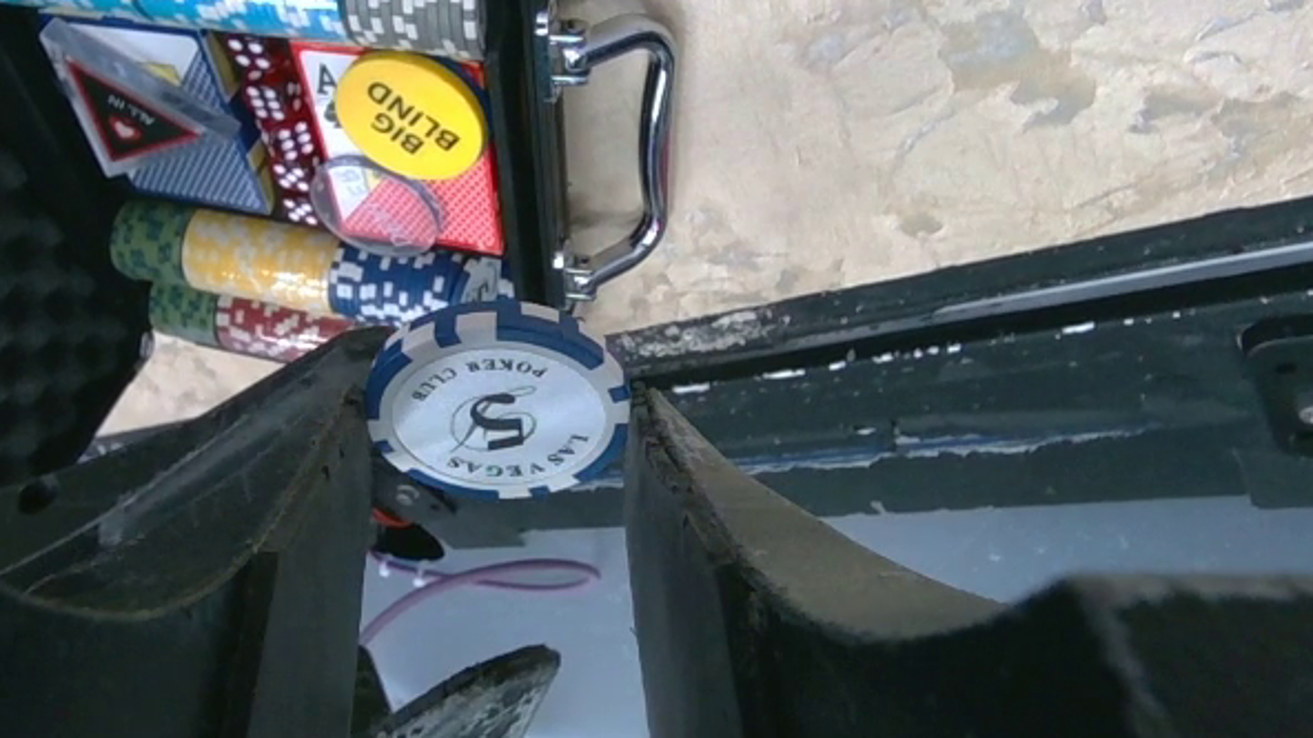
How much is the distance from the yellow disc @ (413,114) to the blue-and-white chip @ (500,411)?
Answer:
17.5 cm
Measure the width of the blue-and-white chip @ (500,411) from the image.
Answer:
3.8 cm
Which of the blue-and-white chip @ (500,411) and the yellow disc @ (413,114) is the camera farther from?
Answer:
the yellow disc
